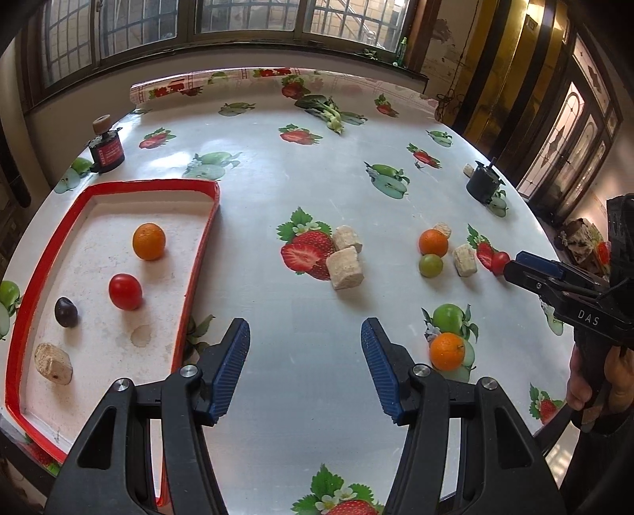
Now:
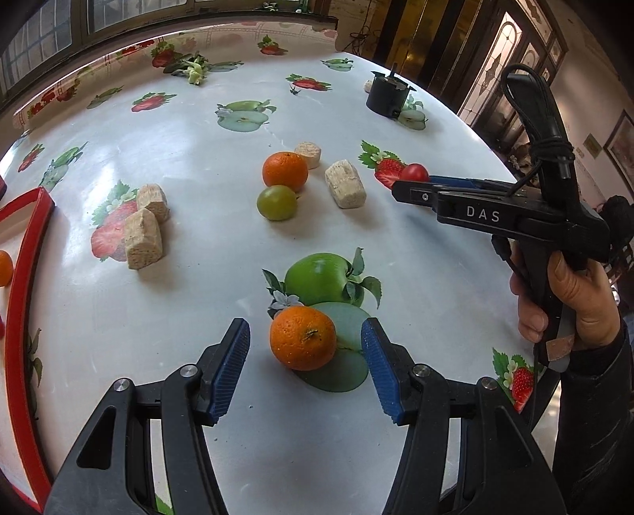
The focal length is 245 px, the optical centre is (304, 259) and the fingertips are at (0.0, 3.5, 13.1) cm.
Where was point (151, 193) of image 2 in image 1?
[353, 235]
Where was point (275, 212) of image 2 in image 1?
[430, 272]
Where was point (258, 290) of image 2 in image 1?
[419, 320]
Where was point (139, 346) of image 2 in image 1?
[339, 349]
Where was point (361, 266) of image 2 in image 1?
[469, 316]
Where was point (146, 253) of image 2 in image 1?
[354, 280]
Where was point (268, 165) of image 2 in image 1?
[425, 238]
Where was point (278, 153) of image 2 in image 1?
[431, 230]
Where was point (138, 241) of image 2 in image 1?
[357, 272]
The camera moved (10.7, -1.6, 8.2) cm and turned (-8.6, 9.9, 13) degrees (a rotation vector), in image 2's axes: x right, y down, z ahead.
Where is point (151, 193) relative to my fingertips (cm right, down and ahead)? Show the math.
Same point in image 1: (353, 235)
Lens distortion: too large to triangulate
Depth ≈ 14.8 cm
Right of the camera ≈ -11.1 cm
Down from the camera ≈ -4.8 cm
Offset = (right, down, depth) - fingertips = (-11.1, -4.8, 14.8) - (0.0, 3.5, 13.1) = (-11.1, -8.3, 1.7) cm
Between the fingers? no
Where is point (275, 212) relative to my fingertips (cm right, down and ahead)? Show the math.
Same point in image 1: (430, 272)
Lens distortion: too large to triangulate
Depth ≈ 16.7 cm
Right of the camera = (x - centre x) * depth / focal length = (275 - 304) * 16.7 / 245 = -2.0 cm
Down from the camera = (y - centre y) * depth / focal length = (212 - 259) * 16.7 / 245 = -3.2 cm
Offset = (right, down, depth) - fingertips = (-2.0, -3.2, 16.7) - (0.0, 3.5, 13.1) = (-2.0, -6.7, 3.6) cm
Between the fingers? no
